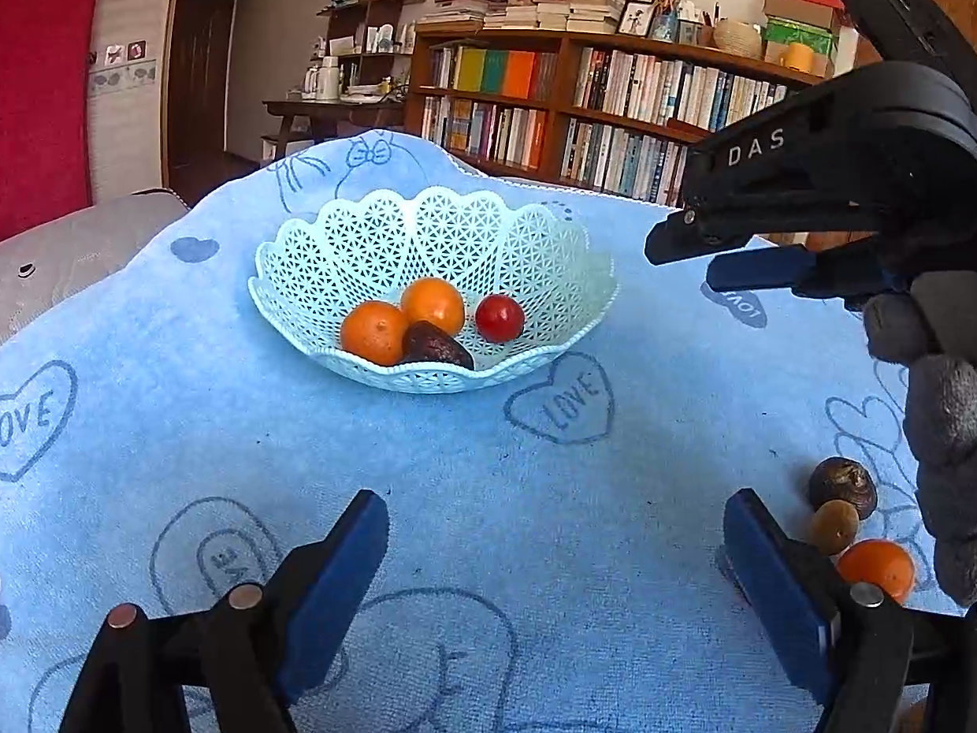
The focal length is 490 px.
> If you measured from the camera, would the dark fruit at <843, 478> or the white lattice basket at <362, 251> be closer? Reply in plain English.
Comparing the dark fruit at <843, 478> and the white lattice basket at <362, 251>, the smaller distance from the camera belongs to the dark fruit.
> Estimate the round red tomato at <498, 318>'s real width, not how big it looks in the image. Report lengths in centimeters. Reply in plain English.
A grasp on the round red tomato at <498, 318> requires a jaw opening of about 3.0 centimeters.
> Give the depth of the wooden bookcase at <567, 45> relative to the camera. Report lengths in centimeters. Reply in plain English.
The distance between the lens and the wooden bookcase at <567, 45> is 132.2 centimeters.
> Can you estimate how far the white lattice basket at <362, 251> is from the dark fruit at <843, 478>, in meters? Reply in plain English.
The white lattice basket at <362, 251> lies at a distance from the dark fruit at <843, 478> of about 0.340 meters.
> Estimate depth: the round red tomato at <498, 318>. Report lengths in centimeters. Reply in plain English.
The distance between the lens and the round red tomato at <498, 318> is 28.5 centimeters.
